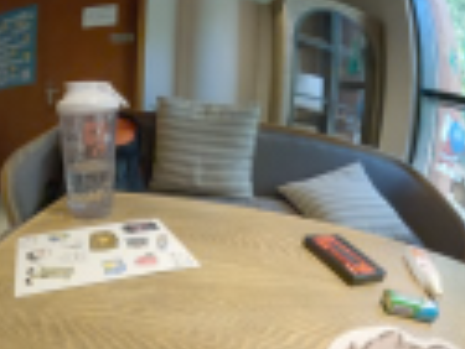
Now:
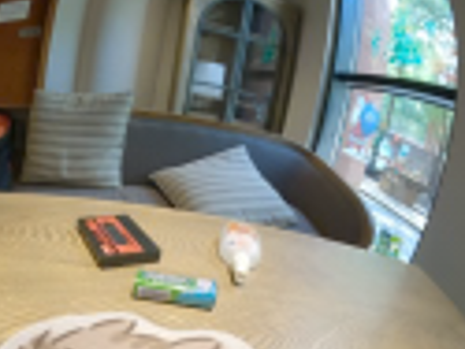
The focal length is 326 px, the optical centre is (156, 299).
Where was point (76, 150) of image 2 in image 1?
[209, 159]
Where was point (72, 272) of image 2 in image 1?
[332, 289]
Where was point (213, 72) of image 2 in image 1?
[311, 84]
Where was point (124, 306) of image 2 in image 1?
[385, 320]
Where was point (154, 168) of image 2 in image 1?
[283, 181]
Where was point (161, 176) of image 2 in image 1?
[292, 189]
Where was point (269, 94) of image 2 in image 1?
[360, 107]
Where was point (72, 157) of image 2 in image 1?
[205, 166]
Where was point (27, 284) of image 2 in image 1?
[304, 298]
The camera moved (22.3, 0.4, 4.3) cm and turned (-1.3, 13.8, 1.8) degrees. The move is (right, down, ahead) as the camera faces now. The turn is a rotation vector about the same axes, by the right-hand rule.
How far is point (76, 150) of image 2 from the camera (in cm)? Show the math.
Same point in image 1: (209, 159)
Lens distortion: too large to triangulate
Depth ≈ 120.5 cm
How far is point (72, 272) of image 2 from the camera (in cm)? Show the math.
Same point in image 1: (332, 289)
Lens distortion: too large to triangulate
Depth ≈ 36.7 cm
